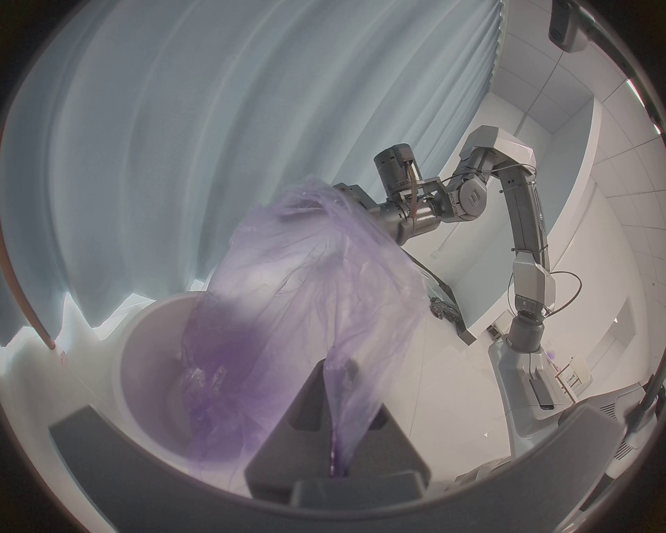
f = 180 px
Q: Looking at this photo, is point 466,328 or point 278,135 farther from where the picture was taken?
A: point 466,328
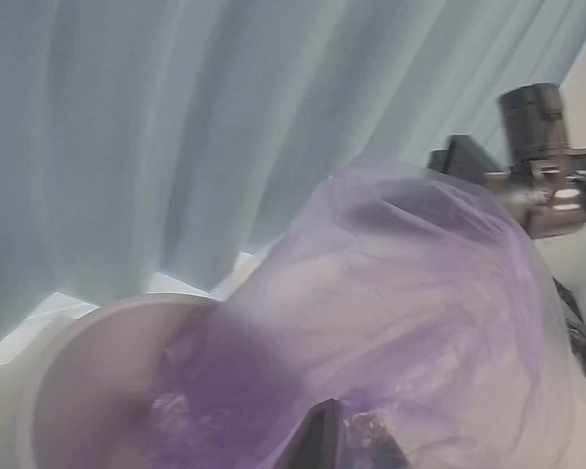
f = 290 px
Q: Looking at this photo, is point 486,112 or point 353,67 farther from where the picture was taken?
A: point 486,112
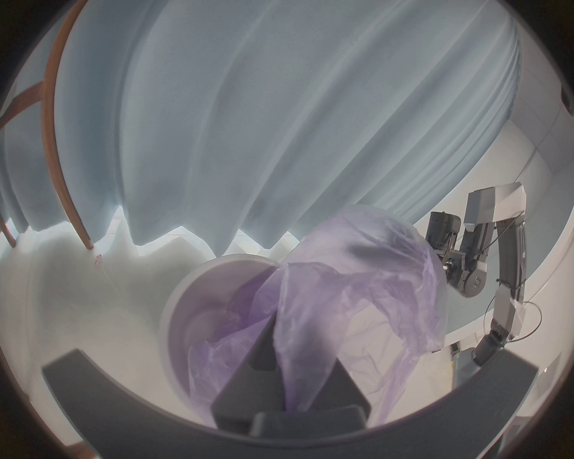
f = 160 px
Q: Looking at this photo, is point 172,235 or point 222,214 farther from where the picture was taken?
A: point 172,235
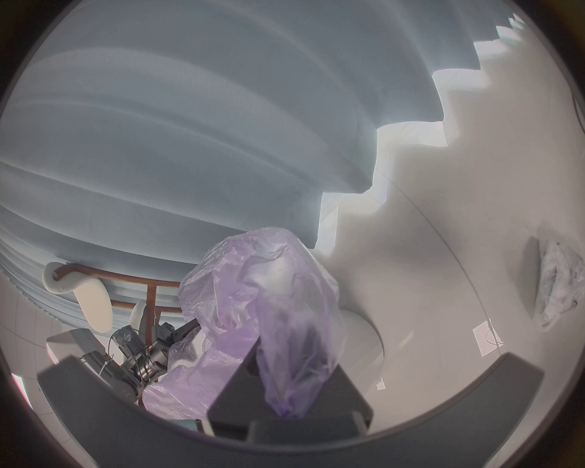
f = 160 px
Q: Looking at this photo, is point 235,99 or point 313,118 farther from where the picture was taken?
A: point 313,118
